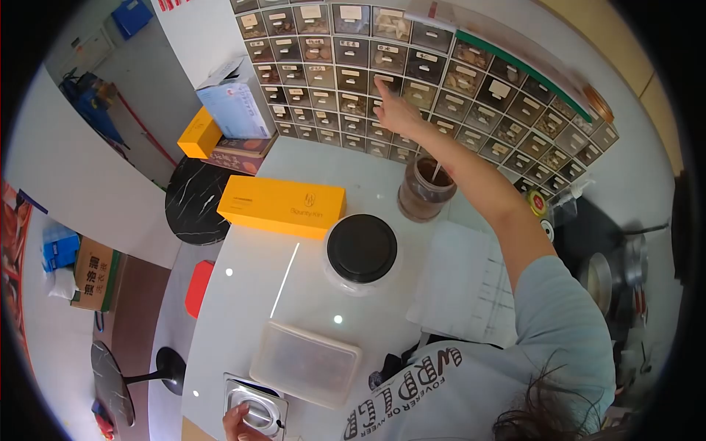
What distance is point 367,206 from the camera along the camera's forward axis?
620mm

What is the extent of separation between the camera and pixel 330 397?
0.408 metres

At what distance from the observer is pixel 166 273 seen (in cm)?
141.6

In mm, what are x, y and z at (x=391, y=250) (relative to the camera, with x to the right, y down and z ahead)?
(77, 37, 380)

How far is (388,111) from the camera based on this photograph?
14.80 inches

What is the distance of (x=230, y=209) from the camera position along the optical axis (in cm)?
53.7

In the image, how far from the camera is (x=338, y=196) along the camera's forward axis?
537mm

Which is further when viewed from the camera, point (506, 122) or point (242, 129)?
point (242, 129)

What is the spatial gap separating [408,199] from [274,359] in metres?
0.484

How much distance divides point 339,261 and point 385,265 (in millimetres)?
77

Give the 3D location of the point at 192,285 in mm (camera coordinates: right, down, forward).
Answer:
(-722, 268, 855)

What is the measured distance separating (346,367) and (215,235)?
2.078ft

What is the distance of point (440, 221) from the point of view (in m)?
0.613

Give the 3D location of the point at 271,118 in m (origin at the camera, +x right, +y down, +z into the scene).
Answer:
(-0.242, -0.354, 0.636)

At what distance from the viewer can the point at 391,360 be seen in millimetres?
416

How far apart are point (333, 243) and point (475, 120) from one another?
434mm

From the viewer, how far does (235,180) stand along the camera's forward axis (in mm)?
558

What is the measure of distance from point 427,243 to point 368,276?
28.7 cm

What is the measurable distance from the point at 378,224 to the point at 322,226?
0.166m
